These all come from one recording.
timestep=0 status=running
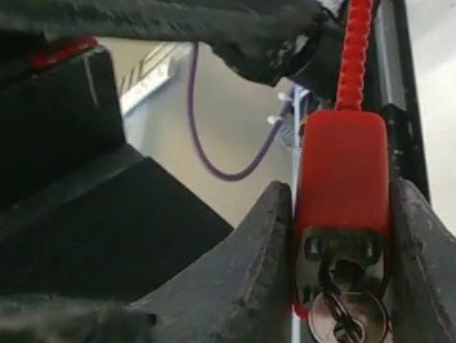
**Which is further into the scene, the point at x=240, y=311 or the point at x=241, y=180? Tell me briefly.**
The point at x=241, y=180 is the farther one.

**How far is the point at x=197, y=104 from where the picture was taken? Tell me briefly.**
The depth is 0.901 m.

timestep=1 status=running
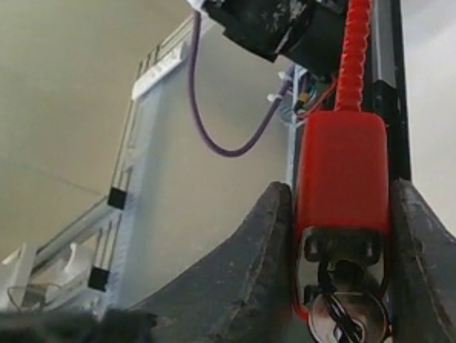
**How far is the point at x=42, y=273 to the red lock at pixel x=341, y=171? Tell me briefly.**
1.076 m

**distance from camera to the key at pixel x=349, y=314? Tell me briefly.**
The camera is 0.120 m from the key at pixel x=349, y=314.

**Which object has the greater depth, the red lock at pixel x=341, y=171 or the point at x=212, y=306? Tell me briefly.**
I'd go with the red lock at pixel x=341, y=171.

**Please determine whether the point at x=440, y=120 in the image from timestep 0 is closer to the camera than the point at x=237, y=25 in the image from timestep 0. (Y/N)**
N.

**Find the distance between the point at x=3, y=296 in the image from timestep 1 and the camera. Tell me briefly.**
1.125 m or so.

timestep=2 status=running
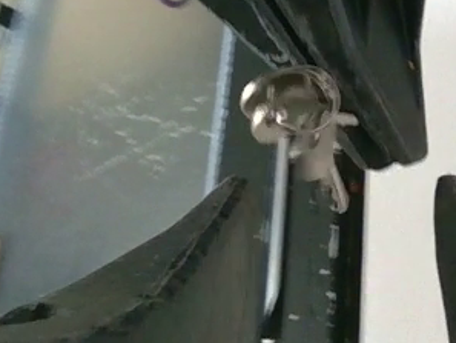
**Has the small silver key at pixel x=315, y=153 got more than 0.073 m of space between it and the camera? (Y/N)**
Y.

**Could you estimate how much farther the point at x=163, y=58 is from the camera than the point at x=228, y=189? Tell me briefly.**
The point at x=163, y=58 is 0.536 m farther back.

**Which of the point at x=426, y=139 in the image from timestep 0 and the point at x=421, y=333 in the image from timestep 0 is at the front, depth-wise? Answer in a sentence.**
I'd say the point at x=421, y=333 in the image from timestep 0.

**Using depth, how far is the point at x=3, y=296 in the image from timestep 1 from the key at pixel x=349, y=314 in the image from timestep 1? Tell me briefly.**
It comes to 1.081 m.

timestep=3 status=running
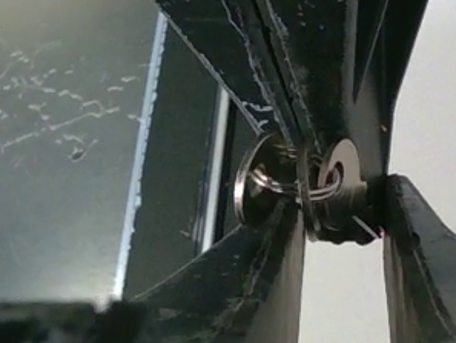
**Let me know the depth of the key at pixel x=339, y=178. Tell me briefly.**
About 0.124 m from the camera.

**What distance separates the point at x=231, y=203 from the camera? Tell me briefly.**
Approximately 0.493 m.

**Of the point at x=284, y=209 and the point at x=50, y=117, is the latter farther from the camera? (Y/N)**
Y.

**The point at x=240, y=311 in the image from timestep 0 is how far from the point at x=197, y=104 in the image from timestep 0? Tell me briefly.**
Somewhere around 0.829 m.

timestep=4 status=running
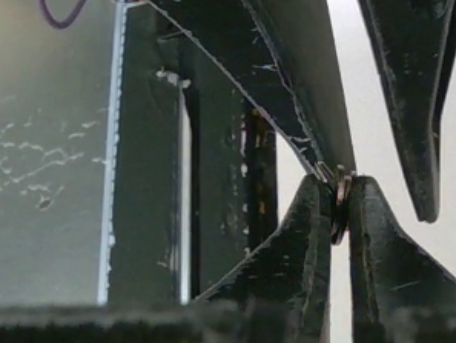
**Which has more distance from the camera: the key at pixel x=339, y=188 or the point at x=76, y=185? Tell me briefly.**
That's the point at x=76, y=185.

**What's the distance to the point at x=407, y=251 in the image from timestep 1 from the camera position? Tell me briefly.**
The depth is 0.099 m.

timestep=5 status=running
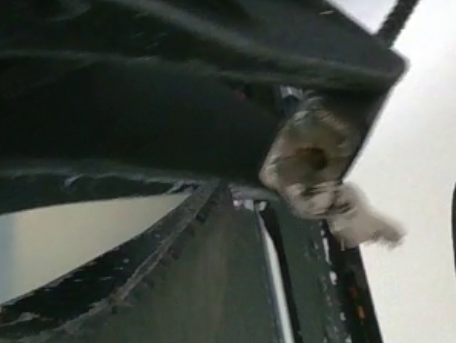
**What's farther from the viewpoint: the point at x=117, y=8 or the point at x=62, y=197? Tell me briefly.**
The point at x=62, y=197 lies farther out.

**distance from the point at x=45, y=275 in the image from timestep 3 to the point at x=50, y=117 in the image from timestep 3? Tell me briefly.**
0.141 m or so.

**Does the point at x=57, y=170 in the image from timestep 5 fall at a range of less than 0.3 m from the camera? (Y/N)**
Y.

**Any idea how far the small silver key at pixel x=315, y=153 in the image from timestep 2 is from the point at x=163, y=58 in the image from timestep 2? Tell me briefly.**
Estimated: 0.538 m.

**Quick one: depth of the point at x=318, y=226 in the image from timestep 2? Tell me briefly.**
It's 0.491 m away.

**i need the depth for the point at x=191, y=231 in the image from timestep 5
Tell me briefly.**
Close to 0.113 m.

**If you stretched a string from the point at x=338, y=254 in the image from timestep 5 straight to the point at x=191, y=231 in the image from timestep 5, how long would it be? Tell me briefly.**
Close to 0.412 m.

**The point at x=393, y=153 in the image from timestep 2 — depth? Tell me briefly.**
It's about 0.156 m away.

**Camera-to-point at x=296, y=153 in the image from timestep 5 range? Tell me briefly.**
0.157 m, roughly.

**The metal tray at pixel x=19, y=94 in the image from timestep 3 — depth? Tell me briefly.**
Maybe 0.647 m.

